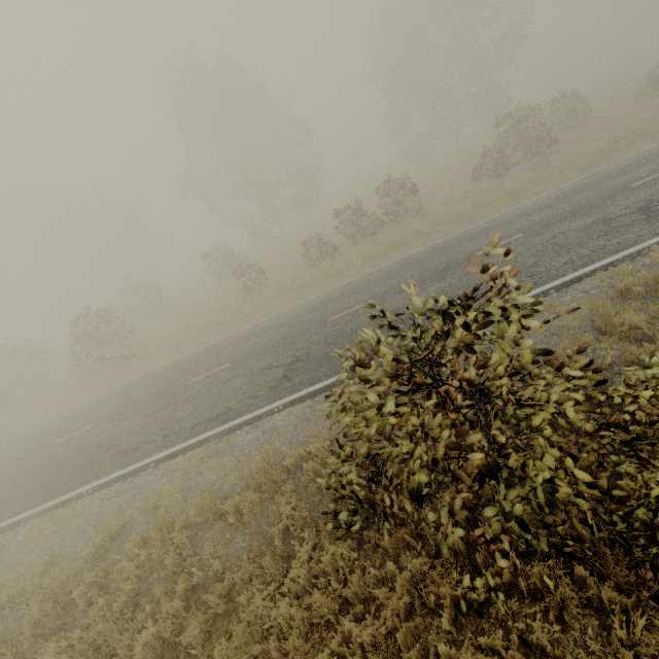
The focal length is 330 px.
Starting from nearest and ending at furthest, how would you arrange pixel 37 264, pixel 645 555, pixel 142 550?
pixel 645 555 < pixel 142 550 < pixel 37 264

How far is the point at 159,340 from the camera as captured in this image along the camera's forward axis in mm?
19703

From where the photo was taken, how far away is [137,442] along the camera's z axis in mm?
10195

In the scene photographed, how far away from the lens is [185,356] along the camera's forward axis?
611 inches

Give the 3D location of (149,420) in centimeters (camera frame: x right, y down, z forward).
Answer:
(-602, 306, 1105)

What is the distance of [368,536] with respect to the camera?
521 centimetres

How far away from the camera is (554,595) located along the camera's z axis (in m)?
3.70

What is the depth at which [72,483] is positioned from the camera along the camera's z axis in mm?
9703

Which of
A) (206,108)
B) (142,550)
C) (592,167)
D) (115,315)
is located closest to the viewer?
(142,550)

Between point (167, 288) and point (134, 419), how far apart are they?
31050mm

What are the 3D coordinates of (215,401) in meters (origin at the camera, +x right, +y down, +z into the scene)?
(-3.60, 2.26, 10.42)

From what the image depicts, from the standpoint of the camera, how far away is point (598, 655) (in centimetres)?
338

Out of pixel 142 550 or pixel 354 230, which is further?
pixel 354 230

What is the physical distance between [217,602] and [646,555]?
18.7 ft

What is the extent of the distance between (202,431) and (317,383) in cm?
356

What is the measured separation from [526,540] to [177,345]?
17.4 meters

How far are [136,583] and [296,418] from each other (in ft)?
14.1

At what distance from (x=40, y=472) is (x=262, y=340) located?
8483 millimetres

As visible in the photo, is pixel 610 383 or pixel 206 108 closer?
pixel 610 383

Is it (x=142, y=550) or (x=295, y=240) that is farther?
(x=295, y=240)

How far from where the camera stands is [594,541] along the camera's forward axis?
3654 mm
